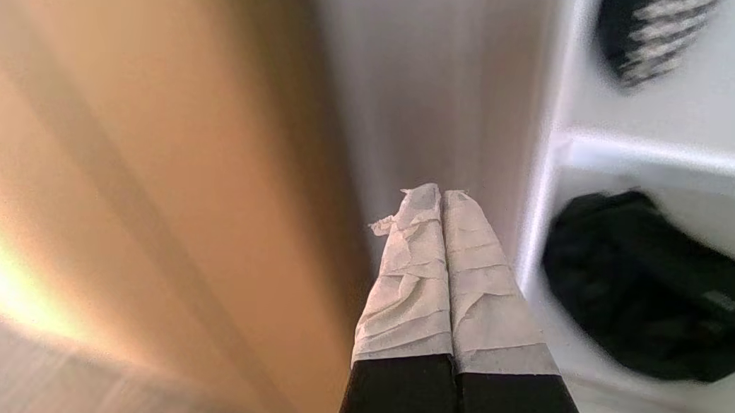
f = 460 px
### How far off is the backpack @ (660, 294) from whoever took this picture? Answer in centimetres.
68 centimetres

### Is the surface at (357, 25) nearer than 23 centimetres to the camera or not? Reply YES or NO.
NO

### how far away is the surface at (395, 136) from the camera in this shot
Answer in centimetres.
40 centimetres

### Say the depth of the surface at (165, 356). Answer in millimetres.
729 millimetres

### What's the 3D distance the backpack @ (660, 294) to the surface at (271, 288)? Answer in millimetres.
605 millimetres

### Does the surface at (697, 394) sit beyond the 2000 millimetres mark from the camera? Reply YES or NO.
NO

